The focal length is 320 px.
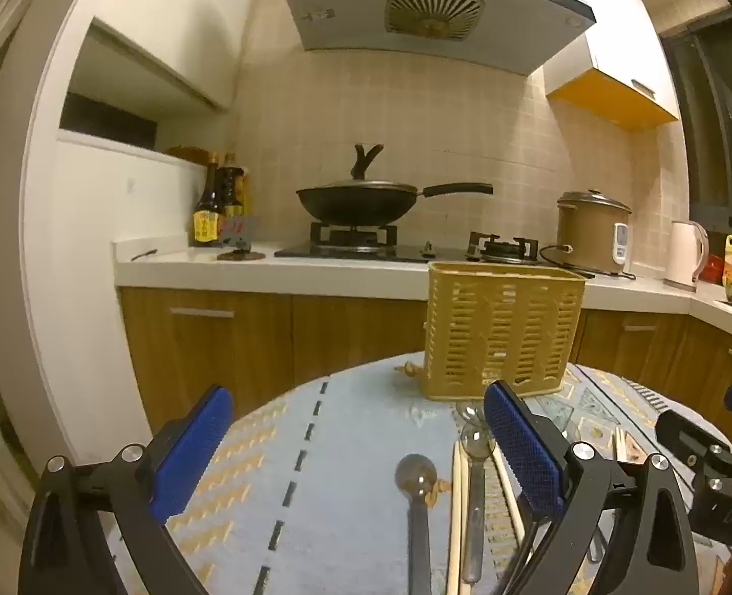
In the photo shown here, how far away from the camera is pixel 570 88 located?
32.20 inches

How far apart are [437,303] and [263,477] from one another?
0.753ft

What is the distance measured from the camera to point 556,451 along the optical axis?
0.212 feet

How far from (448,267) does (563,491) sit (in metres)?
0.322

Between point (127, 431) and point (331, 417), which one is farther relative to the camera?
point (127, 431)

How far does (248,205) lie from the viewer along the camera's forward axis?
104.0 centimetres

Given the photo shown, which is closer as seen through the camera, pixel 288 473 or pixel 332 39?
pixel 288 473

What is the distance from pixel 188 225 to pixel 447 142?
2.960ft

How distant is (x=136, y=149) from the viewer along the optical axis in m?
0.508

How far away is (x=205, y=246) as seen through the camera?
0.781m

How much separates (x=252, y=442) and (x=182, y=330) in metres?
0.386

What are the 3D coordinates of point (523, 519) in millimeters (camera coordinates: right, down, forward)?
(115, 161, 166)

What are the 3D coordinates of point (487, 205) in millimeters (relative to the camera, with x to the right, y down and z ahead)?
(445, -334, 1059)

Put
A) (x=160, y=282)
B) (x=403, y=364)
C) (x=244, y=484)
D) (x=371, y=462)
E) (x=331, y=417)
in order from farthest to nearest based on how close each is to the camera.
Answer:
(x=160, y=282)
(x=403, y=364)
(x=331, y=417)
(x=371, y=462)
(x=244, y=484)

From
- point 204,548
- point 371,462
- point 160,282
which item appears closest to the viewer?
point 204,548

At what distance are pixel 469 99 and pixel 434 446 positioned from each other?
1165 mm

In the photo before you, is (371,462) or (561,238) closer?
(371,462)

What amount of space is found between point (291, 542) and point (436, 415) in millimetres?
197

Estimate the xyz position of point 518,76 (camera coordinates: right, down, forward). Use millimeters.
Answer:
(618, -889, 929)

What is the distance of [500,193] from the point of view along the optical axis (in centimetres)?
104.8

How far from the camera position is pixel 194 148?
81.5 centimetres

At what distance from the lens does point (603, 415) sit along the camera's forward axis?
271 millimetres

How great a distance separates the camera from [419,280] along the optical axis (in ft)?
1.672
